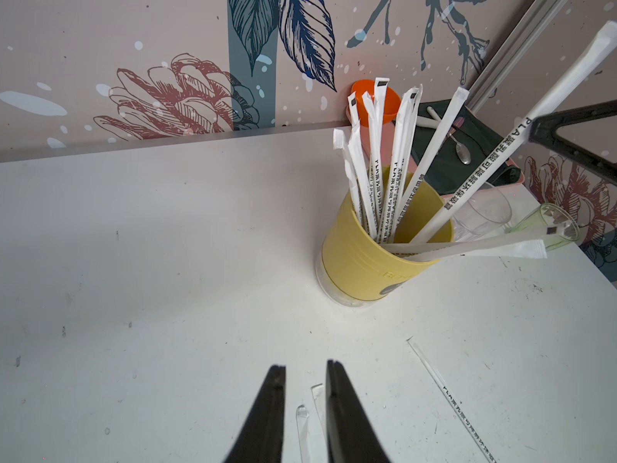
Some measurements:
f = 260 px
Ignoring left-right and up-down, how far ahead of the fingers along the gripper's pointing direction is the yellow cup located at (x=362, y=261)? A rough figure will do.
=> It's 0.16 m.
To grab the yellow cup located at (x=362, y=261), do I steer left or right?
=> Going by the photo, right.
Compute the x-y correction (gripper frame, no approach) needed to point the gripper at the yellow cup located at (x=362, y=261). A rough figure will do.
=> Shift 0.06 m to the right and 0.06 m down.
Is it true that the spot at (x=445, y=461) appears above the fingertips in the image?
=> No.
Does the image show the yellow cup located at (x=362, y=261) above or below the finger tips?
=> The yellow cup located at (x=362, y=261) appears above the finger tips in the image.
